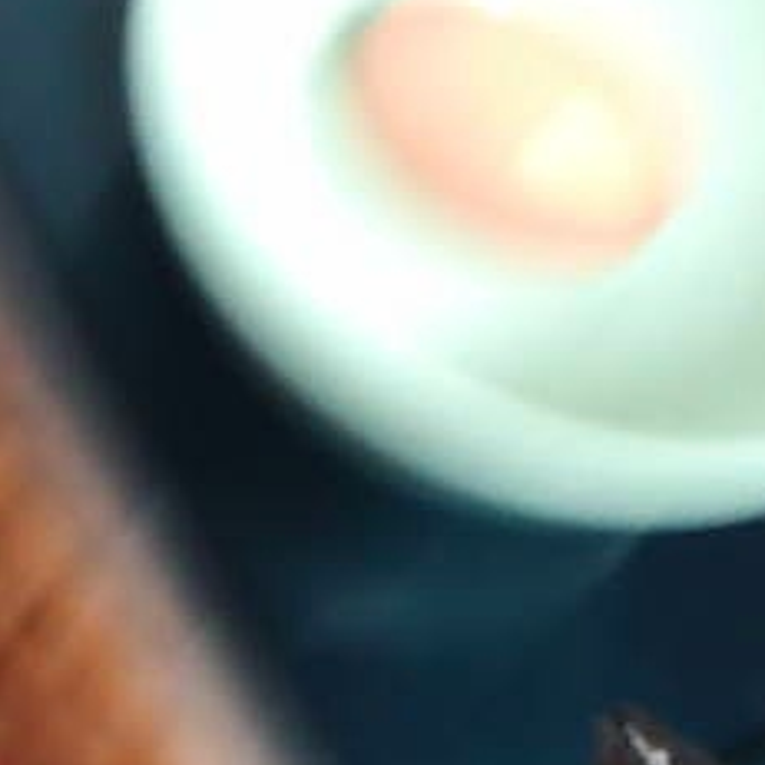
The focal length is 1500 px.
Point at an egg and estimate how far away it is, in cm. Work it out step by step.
Pixel: (524, 124)
Edge pixels: (352, 46), (675, 207)
Size in the image = √((675 - 352)² + (207 - 46)²) = 361 px
Actual size ≈ 6.7 cm
Depth = focal length × actual size / size in the image = 1500 × 6.7 / 361 = 27.8 cm
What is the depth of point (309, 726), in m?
0.247
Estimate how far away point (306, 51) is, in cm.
27.5
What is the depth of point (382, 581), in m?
0.258
